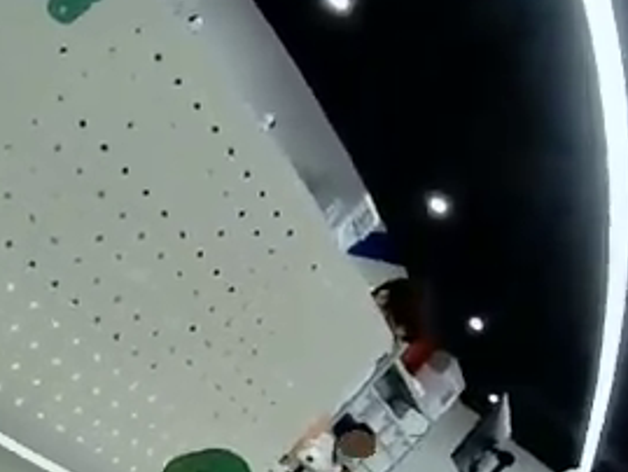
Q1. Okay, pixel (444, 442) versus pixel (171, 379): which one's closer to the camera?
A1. Pixel (171, 379), it seems.

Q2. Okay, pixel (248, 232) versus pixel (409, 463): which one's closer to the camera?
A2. Pixel (248, 232), it seems.

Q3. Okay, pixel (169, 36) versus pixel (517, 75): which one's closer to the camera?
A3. Pixel (169, 36), it seems.

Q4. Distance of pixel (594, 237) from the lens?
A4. It's roughly 2.86 metres from the lens.

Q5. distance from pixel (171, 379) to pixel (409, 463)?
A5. Estimated: 5.39 metres.

